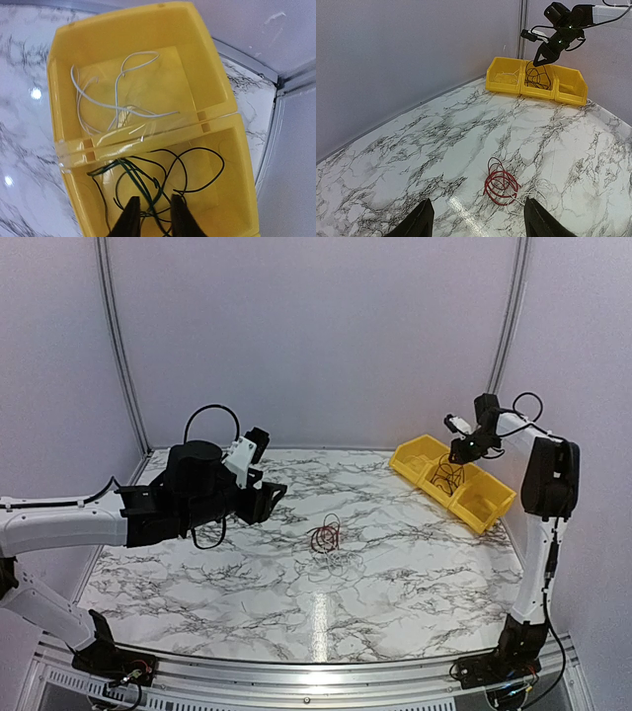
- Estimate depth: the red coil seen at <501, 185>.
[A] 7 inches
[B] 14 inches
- [B] 14 inches
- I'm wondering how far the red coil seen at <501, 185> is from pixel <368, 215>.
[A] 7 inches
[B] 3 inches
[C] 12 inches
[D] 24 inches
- [C] 12 inches
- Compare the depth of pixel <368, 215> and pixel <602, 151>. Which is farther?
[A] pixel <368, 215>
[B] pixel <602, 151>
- [B] pixel <602, 151>
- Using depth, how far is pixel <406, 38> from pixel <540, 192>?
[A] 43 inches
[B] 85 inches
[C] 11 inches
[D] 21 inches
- [D] 21 inches
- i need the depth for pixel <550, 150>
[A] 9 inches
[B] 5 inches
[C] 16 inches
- [C] 16 inches
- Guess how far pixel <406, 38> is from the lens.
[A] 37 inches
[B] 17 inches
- [B] 17 inches
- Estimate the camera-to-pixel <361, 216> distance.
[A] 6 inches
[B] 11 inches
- [B] 11 inches
